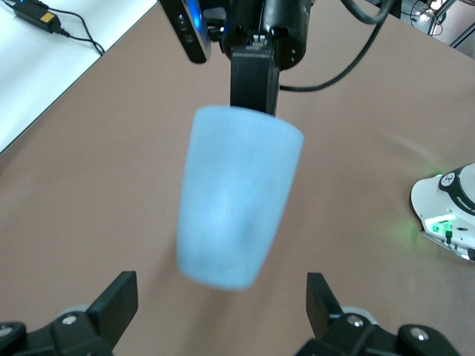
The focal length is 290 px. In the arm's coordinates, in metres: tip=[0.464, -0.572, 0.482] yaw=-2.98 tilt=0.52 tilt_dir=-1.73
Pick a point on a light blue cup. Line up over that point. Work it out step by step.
Light blue cup: pixel (243, 156)
Where the gripper would land: (196, 300)
Offset right in the picture: about 0.016 m
Offset up in the picture: about 0.090 m
Picture right, in the arm's axes = (cos(yaw), sin(yaw)) = (cos(-2.98), sin(-2.98)) = (-0.987, -0.161)
Picture up, in the arm's axes = (-sin(yaw), cos(yaw)) = (0.161, -0.987)
Move = offset right * picture right + offset up * picture up = 0.016 * (-0.987, -0.161) + 0.090 * (0.161, -0.987) = (-0.001, -0.091) m
Target = tip + move = (0.464, -0.572) + (-0.001, -0.091) = (0.463, -0.663) m
Length of the move = sqrt((-0.001)^2 + (-0.091)^2) = 0.091 m
Lined up before moving (within 0.02 m)? 0.091 >= 0.02, so no
